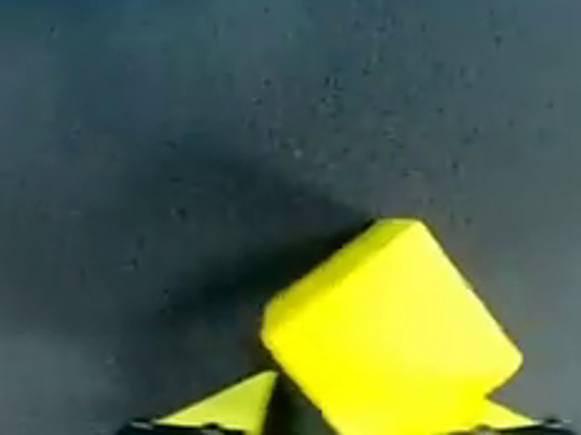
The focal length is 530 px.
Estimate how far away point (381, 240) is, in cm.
8.2
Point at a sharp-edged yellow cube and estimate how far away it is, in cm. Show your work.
Pixel: (381, 333)
Edges: (318, 404), (471, 290)
Size in pixels = sqrt((471 - 318)^2 + (404 - 290)^2) = 191 px
Actual size: about 2.8 cm
Distance from the camera = focal length * actual size / size in pixels = 530 * 2.8 / 191 = 7.8 cm
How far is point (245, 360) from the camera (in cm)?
10.3
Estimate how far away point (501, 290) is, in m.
0.11
